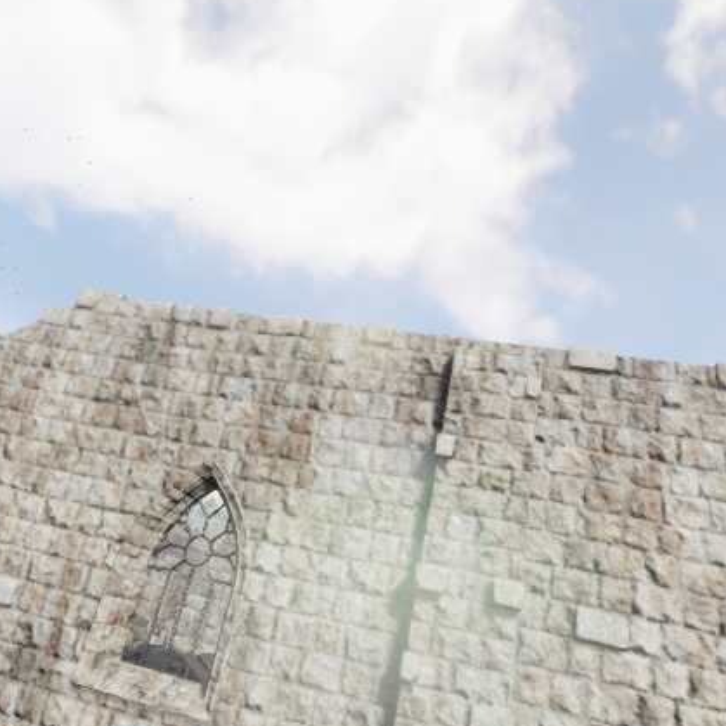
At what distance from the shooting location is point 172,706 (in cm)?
710

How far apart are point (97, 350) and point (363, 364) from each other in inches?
189

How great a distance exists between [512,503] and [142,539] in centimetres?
550

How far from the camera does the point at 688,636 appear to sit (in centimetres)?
650

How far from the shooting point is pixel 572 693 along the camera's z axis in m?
6.39

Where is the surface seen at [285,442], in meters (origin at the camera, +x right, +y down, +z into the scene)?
(-1.20, 1.26, 8.50)

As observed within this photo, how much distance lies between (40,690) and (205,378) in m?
4.98

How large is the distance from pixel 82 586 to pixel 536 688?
21.2ft

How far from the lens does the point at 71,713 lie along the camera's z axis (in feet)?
23.9

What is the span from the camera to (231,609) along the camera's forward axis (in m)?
7.57

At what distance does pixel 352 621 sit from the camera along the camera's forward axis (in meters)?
7.19

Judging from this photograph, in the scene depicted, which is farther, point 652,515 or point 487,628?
point 652,515

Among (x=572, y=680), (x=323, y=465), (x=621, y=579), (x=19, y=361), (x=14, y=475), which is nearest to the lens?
(x=572, y=680)

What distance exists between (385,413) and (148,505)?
3923 millimetres

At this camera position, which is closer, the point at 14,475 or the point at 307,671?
the point at 307,671

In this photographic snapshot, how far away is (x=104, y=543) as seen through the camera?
831 cm

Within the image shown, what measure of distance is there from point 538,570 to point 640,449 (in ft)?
7.38

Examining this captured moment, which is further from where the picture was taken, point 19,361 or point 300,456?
point 19,361

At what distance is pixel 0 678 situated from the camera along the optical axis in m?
7.62

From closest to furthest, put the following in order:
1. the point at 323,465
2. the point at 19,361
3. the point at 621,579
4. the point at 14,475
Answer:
1. the point at 621,579
2. the point at 323,465
3. the point at 14,475
4. the point at 19,361

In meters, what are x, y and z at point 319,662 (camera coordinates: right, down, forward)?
(-0.56, 3.93, 7.03)

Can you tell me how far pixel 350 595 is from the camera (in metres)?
7.35

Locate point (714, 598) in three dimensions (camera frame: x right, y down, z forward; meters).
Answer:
(4.35, 2.94, 6.65)
